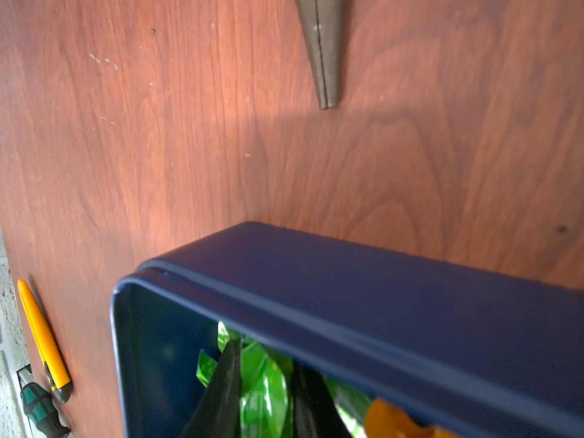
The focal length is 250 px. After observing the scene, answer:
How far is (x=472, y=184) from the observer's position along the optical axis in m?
0.08

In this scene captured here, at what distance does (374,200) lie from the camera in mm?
91

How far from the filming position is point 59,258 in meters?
0.23

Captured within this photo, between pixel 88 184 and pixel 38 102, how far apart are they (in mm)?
94

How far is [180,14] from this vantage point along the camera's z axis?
11.1 centimetres

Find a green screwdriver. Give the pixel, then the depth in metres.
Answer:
[42, 409], 0.327 metres

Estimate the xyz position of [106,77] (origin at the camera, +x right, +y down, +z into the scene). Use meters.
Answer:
(-0.118, -0.084, 0.144)

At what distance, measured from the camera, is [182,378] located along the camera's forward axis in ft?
0.34

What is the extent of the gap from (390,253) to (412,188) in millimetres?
22

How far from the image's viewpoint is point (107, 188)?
16.6cm

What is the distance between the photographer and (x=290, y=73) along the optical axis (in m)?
0.09

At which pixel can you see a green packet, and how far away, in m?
(266, 383), 0.074 m

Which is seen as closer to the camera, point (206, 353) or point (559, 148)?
point (559, 148)

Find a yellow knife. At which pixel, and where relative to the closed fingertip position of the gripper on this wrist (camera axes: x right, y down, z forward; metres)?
(42, 337), offset (-0.296, 0.086, 0.179)

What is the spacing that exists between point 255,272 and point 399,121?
0.06 m

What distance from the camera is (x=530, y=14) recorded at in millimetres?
67

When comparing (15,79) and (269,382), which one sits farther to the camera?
(15,79)

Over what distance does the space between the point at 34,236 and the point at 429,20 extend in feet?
1.26

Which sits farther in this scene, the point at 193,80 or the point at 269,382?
the point at 193,80

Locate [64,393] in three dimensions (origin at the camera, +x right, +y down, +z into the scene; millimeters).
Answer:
(-282, 202, 281)
